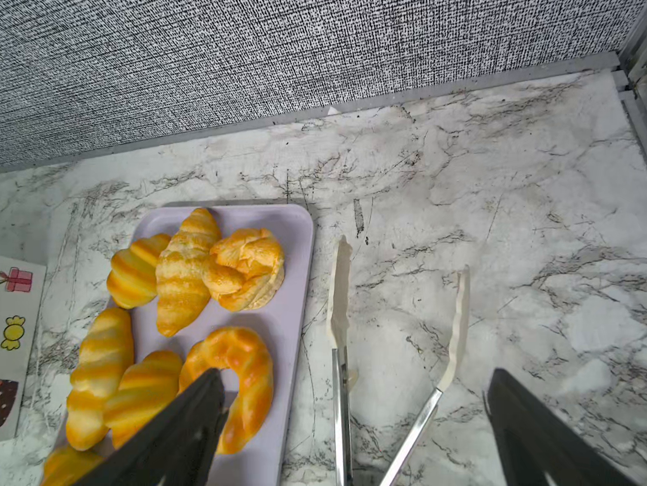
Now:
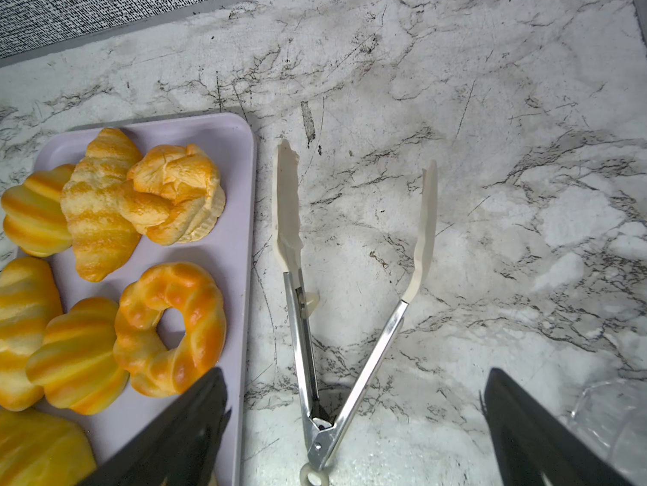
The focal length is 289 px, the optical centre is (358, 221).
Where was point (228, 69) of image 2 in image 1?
[297, 168]
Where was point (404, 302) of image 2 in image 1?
[438, 390]
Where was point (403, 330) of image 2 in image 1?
[436, 417]
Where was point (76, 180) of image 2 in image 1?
[171, 250]
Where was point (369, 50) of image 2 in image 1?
[412, 163]
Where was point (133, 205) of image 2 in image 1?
[215, 276]
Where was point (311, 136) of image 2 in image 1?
[360, 228]
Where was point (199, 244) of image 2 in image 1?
[256, 312]
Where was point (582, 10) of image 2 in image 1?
[593, 146]
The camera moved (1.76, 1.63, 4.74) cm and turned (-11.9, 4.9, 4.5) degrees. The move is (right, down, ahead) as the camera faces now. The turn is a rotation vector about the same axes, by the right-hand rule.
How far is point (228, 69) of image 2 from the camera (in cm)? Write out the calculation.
Same point in image 1: (297, 168)
Lens distortion: small, but non-square pixels can throw off triangulation
Estimated depth: about 30.8 cm
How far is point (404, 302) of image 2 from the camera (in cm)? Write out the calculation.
Same point in image 1: (438, 390)
Lens distortion: small, but non-square pixels can throw off triangulation
Estimated depth: about 21.2 cm
